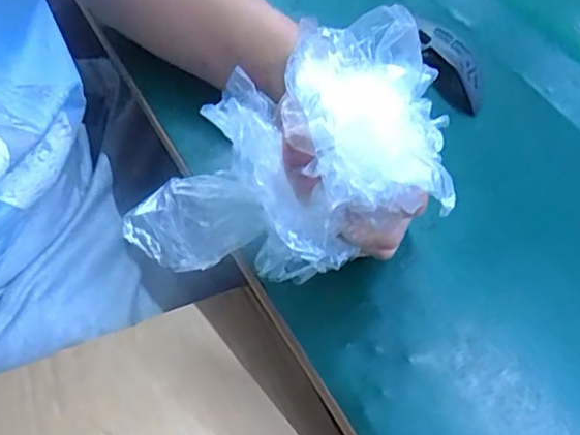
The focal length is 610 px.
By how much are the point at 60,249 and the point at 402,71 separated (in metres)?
0.301

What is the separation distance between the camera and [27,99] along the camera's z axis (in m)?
0.384

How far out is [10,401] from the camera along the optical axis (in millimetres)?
381

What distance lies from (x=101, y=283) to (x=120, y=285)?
1.6 centimetres

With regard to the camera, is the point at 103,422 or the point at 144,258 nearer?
the point at 103,422

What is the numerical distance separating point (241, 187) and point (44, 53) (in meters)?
0.180

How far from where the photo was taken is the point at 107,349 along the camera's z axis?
409 mm

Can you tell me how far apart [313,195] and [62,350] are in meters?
0.226

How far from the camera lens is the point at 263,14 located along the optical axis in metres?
0.407

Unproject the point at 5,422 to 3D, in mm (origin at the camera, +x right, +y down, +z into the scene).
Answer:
(-176, 127, 370)

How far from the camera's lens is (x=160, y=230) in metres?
0.349

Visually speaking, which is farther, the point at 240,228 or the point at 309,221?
the point at 240,228

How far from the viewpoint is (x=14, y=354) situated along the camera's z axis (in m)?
0.426

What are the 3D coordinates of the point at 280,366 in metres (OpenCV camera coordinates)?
(-0.006, 0.097, 0.397)

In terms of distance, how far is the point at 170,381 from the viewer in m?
0.386

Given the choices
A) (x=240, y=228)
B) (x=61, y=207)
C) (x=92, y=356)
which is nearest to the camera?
(x=240, y=228)

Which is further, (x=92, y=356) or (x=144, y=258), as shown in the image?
(x=144, y=258)

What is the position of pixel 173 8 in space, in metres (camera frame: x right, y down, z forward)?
(-0.082, -0.146, 0.422)

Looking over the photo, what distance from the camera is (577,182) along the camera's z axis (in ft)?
1.392

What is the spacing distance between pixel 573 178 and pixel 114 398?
340 millimetres

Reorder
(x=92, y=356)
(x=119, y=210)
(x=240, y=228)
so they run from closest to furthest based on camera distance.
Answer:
1. (x=240, y=228)
2. (x=92, y=356)
3. (x=119, y=210)

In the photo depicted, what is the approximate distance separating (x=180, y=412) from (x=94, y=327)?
115 millimetres

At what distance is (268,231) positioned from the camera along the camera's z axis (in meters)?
0.359
